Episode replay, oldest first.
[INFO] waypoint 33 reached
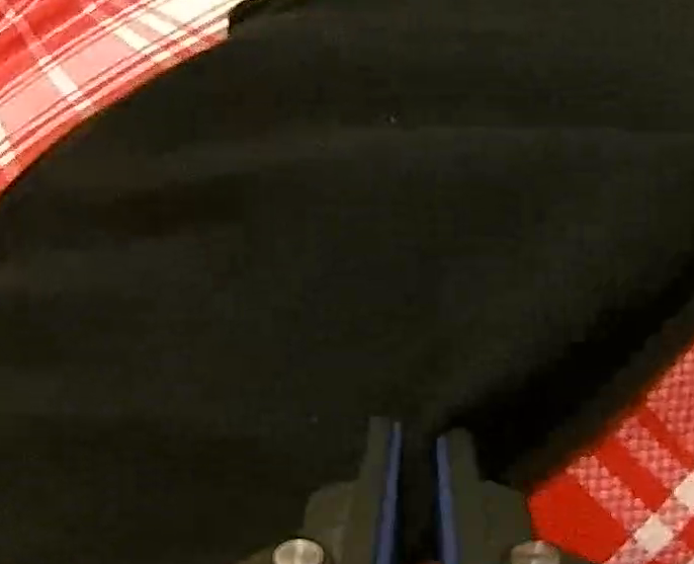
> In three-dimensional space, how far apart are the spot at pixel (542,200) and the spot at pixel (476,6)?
8.0 centimeters.
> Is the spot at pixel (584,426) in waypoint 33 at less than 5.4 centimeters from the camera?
No.
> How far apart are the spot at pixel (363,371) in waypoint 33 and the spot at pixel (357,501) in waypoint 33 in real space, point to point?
3.7 centimeters.
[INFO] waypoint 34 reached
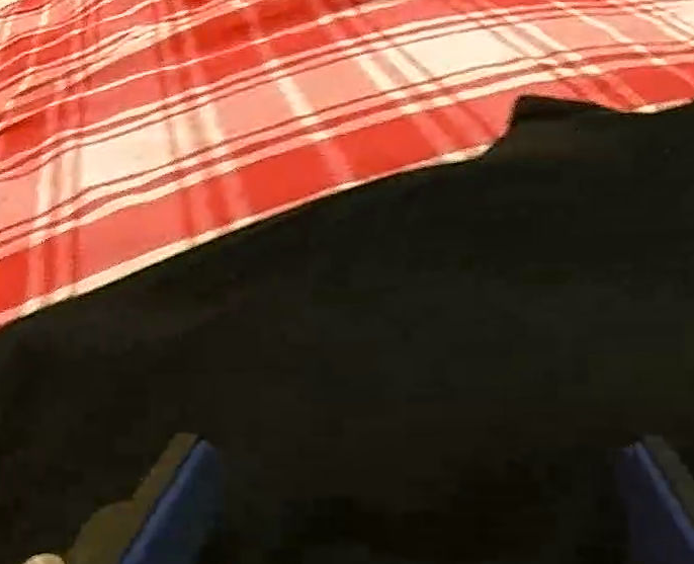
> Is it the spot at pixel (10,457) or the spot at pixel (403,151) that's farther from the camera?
The spot at pixel (403,151).
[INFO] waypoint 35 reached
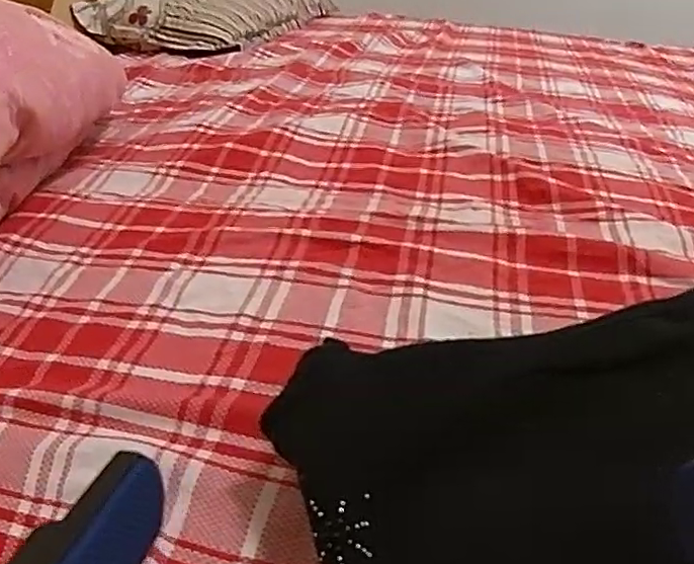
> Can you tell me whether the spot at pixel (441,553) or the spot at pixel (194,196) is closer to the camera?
The spot at pixel (441,553).
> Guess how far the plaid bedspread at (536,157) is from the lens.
61.6 centimeters.
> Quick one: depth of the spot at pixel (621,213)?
51.1 centimeters.
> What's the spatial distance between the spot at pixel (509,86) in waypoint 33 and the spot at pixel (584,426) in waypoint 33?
9.4 centimeters.
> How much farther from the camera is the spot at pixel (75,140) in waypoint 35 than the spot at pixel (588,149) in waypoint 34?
41.4 centimeters.
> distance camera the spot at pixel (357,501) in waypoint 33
9.3 centimeters.
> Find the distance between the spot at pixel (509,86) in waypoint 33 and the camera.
16.2 centimeters.
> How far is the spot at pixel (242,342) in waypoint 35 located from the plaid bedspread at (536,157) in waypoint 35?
39.5 centimeters.
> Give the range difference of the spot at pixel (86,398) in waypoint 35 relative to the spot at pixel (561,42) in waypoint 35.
-93.5 centimeters.
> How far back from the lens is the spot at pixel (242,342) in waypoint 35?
37.0 centimeters.
